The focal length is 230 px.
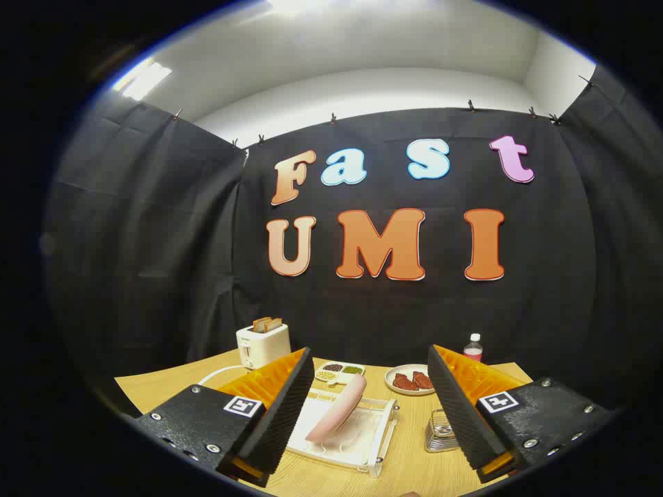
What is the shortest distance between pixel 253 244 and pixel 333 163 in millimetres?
598

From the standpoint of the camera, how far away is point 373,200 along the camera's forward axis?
870 mm

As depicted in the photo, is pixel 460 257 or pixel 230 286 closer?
pixel 460 257

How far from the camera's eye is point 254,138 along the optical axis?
1324 mm

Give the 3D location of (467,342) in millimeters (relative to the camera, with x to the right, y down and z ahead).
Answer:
(471, 385, 633)

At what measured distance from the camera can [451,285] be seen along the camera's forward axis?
2.282 ft

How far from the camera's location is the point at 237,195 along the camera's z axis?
49.18 inches

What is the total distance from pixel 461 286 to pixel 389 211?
1.364 feet

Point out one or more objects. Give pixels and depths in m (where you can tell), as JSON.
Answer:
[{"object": "bottle", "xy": [473, 347], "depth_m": 0.489}, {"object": "small wire basket", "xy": [440, 431]}, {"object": "pink plate", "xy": [338, 408], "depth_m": 0.235}, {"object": "white dish rack", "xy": [361, 442]}]

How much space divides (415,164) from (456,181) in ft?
0.602

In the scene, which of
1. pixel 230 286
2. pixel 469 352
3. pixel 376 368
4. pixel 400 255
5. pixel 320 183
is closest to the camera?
pixel 469 352

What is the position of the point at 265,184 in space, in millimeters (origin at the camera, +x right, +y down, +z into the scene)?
(-369, -397, 1159)

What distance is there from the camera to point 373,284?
2.696ft

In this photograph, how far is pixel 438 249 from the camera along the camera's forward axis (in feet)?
2.407

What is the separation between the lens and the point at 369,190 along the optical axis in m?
0.885

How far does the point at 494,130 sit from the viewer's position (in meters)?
0.667

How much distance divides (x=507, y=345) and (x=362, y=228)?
0.768 metres

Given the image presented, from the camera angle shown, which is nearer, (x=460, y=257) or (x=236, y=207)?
(x=460, y=257)
